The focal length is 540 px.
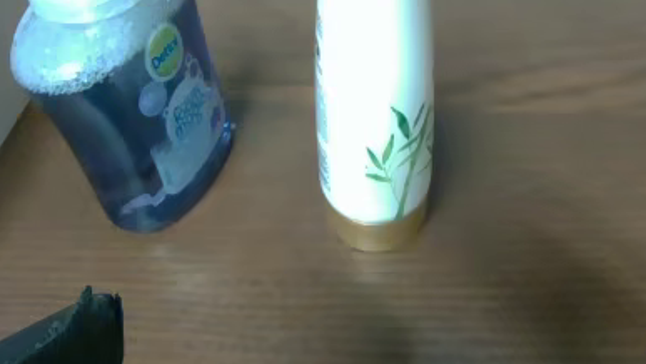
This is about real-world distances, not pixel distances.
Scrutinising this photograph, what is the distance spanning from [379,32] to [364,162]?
55 millimetres

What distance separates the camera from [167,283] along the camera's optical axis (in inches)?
9.87

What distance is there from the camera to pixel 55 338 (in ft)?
0.28

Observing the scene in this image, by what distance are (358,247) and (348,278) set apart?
16 millimetres

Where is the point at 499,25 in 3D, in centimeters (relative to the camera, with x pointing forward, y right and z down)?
(34.5, 11.8, -10.4)

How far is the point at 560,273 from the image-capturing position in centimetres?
23.3

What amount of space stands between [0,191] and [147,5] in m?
0.15

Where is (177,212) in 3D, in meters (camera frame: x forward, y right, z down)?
(0.267, -0.068, 0.014)

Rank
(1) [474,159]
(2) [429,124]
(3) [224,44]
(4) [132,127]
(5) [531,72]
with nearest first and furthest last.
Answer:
(2) [429,124] → (4) [132,127] → (1) [474,159] → (5) [531,72] → (3) [224,44]

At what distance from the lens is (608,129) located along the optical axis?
0.921 ft

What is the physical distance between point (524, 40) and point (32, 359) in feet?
1.07

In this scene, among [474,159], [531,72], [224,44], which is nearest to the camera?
[474,159]

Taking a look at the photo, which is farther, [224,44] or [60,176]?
[224,44]

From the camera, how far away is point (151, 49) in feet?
0.70

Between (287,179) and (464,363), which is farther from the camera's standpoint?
(287,179)

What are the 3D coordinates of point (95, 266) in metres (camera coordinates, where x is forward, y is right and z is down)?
(0.259, -0.101, 0.037)

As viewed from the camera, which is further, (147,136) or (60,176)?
(60,176)

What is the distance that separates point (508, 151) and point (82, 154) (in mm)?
201

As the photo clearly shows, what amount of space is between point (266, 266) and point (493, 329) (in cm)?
10.2

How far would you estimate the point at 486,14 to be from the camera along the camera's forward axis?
35.4cm

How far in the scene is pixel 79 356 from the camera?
9.0cm

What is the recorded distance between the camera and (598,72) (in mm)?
310

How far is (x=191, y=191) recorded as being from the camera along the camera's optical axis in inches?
10.50
